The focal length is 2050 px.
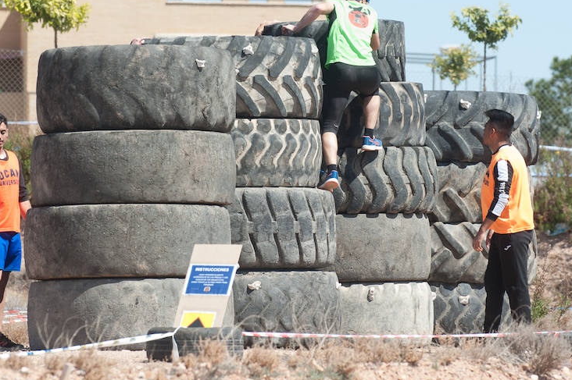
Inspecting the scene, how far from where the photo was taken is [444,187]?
53.6 feet

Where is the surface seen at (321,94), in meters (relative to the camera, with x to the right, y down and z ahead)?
(0.25, -0.68, 14.58)

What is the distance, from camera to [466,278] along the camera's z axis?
16302mm

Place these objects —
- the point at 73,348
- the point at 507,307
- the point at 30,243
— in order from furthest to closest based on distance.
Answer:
the point at 507,307
the point at 30,243
the point at 73,348

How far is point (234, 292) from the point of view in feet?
44.7

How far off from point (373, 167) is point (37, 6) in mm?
28188

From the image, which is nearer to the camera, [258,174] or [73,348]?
[73,348]

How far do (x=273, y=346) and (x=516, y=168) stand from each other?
230 cm

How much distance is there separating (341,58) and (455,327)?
2.51 metres

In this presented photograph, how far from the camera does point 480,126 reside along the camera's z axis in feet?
54.3

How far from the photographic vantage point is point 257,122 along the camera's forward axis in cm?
1392

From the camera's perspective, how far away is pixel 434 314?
52.8 feet

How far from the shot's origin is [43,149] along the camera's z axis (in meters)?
12.8

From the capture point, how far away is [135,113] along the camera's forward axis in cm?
1228

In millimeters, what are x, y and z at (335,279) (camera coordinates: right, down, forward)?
(343, 622, 14177)

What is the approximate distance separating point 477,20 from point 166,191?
31316 millimetres

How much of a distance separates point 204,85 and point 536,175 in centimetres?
1761

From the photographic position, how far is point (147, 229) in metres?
12.1

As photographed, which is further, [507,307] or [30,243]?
[507,307]

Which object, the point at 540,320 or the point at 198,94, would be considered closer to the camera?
the point at 198,94

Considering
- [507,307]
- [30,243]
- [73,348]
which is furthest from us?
[507,307]

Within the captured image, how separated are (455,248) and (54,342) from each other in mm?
4534

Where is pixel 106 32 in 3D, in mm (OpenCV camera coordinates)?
(-5234, -4607, 59752)
